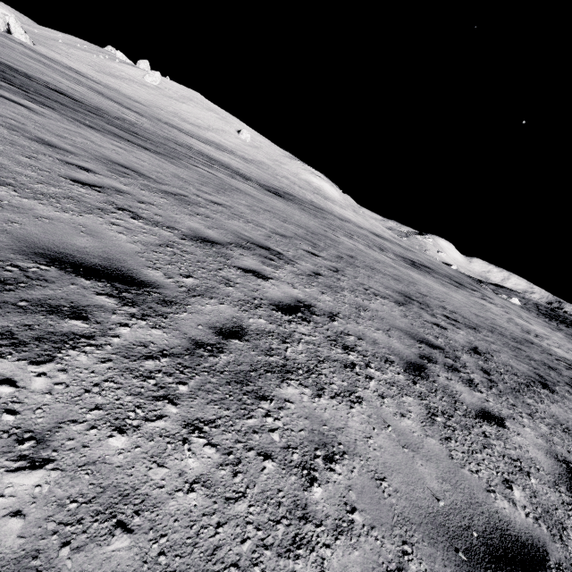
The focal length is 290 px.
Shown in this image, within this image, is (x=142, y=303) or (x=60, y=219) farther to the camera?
(x=60, y=219)

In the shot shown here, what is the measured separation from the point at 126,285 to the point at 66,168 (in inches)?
154

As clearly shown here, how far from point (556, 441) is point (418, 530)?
4238mm

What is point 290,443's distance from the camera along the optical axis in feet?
6.75

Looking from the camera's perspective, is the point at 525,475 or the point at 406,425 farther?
the point at 525,475

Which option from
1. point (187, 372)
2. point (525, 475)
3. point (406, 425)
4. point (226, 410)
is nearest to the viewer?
point (226, 410)

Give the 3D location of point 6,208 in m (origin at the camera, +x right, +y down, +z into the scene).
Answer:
(-2.99, -0.83, 3.07)

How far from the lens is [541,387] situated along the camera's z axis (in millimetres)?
7070

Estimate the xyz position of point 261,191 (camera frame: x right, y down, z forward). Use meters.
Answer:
(-1.69, -6.49, 19.69)

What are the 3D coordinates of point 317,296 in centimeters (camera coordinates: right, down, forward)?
(59, 19, 531)

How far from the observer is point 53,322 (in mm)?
2037

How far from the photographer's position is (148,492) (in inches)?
55.2

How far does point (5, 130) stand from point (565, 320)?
95.3m

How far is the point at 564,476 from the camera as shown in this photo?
3537mm

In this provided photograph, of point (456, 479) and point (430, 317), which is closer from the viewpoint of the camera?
point (456, 479)

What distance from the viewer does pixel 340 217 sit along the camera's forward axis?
145 feet

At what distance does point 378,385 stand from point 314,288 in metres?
2.58

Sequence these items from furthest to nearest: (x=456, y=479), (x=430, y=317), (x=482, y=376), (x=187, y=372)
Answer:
(x=430, y=317)
(x=482, y=376)
(x=456, y=479)
(x=187, y=372)

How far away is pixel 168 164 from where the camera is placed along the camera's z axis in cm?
1104

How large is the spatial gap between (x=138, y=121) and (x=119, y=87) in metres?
41.2

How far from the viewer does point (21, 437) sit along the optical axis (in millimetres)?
1363

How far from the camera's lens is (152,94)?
61.6 metres

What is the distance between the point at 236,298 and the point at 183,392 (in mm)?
1799
